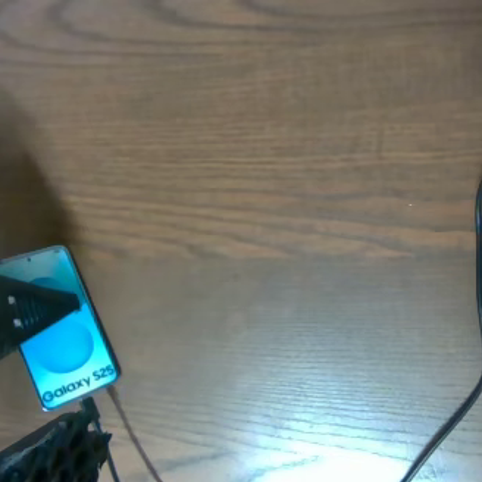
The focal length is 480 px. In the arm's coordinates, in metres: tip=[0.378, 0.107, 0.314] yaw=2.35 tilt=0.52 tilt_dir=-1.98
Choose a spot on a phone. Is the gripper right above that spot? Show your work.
Phone: pixel (71, 360)
Going straight down, the gripper lands at: (393, 321)
Error right in the picture ≈ -0.296 m
Error up in the picture ≈ -0.041 m
Picture right, in the arm's axes = (cos(yaw), sin(yaw)) = (cos(2.35), sin(2.35)) = (-0.703, 0.711)
Picture up, in the arm's axes = (-sin(yaw), cos(yaw)) = (-0.711, -0.703)
Move = error right × picture right + error up × picture up = -0.296 × (-0.703, 0.711) + (-0.041) × (-0.711, -0.703) = (0.237, -0.182) m
Target = tip + move = (0.378, 0.107) + (0.237, -0.182) = (0.615, -0.075) m
Distance to move = √(0.237² + (-0.182)²) = 0.299 m
Lined up (within 0.02 m)? 0.299 ≥ 0.02, so no
